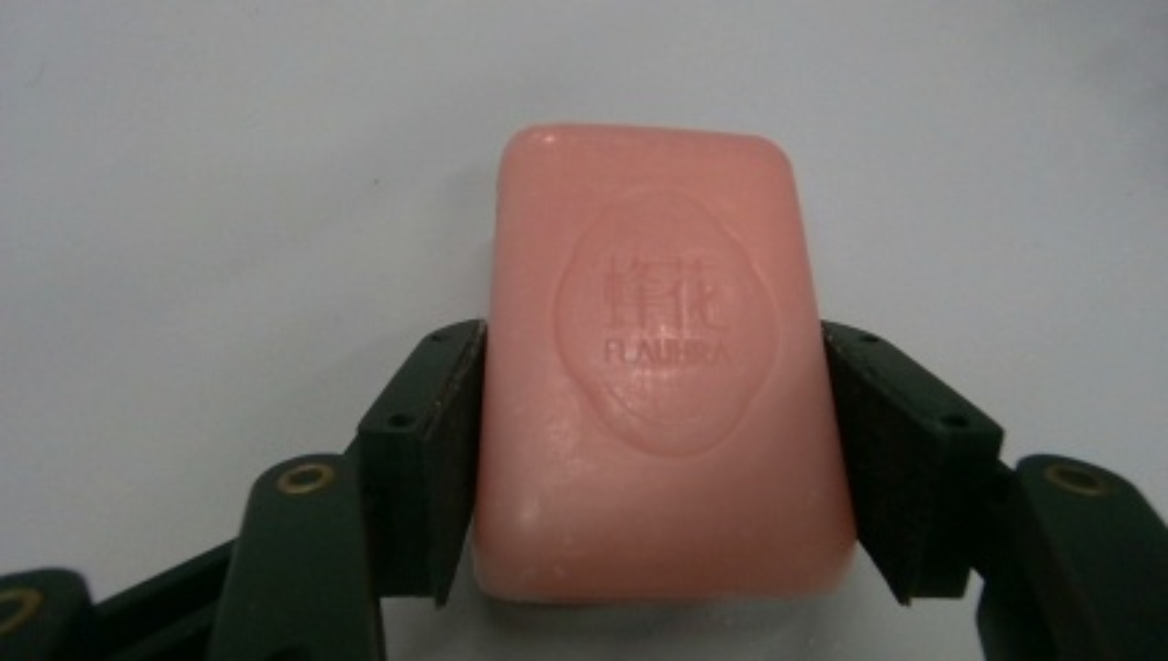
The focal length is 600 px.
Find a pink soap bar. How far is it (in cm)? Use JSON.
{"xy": [662, 488], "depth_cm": 7.5}
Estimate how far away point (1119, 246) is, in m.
0.137
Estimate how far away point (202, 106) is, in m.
0.133
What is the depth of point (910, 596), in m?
0.072
